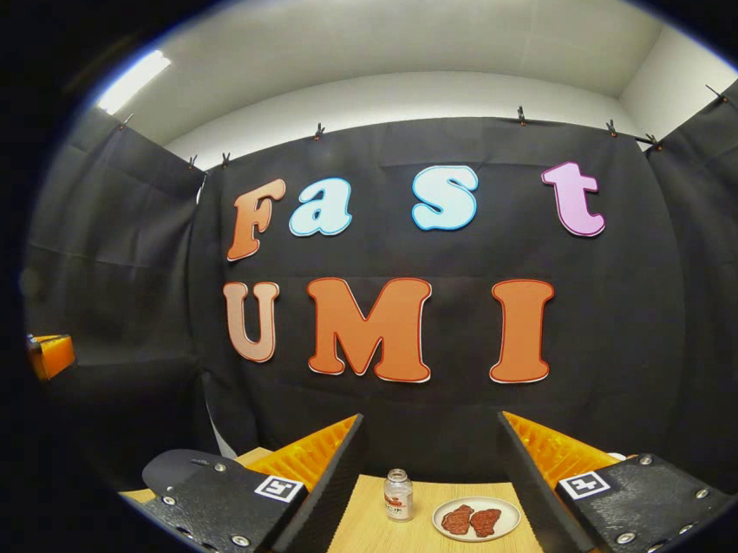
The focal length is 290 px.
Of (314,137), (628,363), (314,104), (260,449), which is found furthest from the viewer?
(314,104)

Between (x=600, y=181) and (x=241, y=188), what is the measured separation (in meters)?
1.400

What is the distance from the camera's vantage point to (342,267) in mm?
830

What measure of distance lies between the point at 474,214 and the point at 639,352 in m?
0.688

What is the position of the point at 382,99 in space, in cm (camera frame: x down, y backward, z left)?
(-101.2, -113.5, -0.4)

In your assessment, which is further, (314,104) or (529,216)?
(314,104)

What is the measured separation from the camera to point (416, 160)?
2.751ft

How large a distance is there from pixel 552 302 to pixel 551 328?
8.0cm

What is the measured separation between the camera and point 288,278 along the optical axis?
0.892 metres

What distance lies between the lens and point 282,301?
885mm

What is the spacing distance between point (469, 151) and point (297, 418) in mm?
1156

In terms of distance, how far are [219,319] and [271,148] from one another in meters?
0.868

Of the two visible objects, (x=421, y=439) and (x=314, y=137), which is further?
(x=314, y=137)

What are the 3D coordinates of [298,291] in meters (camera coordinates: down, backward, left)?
(0.052, -0.867, 0.226)

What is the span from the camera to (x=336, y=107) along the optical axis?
120.1 centimetres

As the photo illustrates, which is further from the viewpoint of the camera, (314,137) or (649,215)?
(314,137)

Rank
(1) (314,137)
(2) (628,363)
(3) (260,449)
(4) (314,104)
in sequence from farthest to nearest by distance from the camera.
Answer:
(4) (314,104)
(1) (314,137)
(3) (260,449)
(2) (628,363)

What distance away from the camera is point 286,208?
96.6cm

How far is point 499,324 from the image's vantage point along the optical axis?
650 mm

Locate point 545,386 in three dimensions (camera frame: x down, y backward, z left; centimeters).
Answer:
(33.2, -57.2, -45.3)

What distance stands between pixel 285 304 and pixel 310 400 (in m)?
0.357

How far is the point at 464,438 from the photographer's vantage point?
2.021ft

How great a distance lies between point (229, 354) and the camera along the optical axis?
102.3cm
